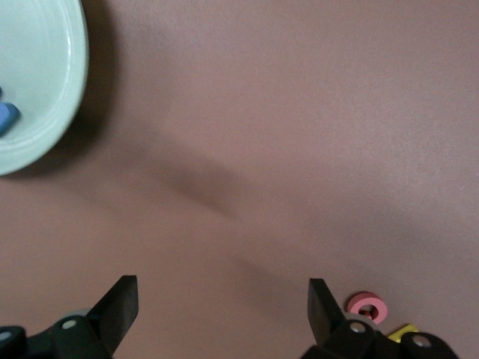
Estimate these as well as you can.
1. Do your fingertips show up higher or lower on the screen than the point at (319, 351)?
higher
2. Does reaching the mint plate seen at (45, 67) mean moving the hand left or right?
left
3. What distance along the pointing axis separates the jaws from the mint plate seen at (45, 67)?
about 5.6 cm
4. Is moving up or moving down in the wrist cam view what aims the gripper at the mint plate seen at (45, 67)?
up
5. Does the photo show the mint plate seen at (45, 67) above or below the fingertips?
above
